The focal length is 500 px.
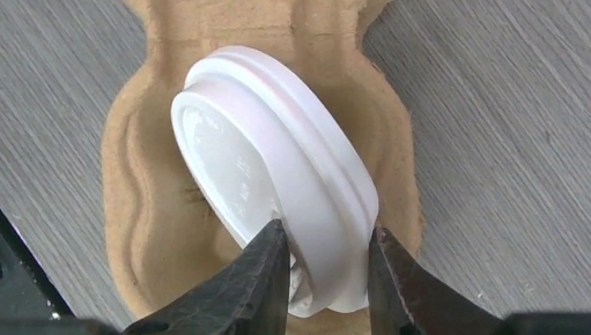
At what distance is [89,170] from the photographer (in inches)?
10.21

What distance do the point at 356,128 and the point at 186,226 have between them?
2.97 inches

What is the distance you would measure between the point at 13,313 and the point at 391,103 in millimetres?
227

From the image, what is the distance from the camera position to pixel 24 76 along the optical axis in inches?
10.36

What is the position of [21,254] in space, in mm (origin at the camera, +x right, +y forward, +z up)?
(-140, 268, -45)

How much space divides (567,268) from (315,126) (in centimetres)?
16.7

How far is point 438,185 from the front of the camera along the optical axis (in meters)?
0.232

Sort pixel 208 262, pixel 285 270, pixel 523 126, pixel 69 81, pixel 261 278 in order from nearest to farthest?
pixel 261 278 → pixel 285 270 → pixel 208 262 → pixel 523 126 → pixel 69 81

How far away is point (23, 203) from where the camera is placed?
0.266 m

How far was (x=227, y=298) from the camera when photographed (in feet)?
0.300

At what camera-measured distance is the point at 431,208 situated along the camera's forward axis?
9.18 inches

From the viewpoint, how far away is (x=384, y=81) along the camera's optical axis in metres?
0.161

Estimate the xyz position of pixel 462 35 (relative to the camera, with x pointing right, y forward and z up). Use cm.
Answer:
(7.8, 22.9, 6.2)

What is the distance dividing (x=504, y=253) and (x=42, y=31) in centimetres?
25.2

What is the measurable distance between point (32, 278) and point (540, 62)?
0.272 m

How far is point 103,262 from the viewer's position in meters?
0.259

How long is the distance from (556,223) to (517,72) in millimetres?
73

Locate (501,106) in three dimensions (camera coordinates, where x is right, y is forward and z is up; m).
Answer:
(0.097, 0.227, 0.028)

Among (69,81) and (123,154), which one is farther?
(69,81)

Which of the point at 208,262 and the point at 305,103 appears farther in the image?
the point at 208,262

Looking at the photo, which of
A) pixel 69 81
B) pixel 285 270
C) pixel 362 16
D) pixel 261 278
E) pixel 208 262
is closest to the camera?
pixel 261 278

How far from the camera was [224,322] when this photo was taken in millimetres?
79

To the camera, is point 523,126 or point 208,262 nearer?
point 208,262
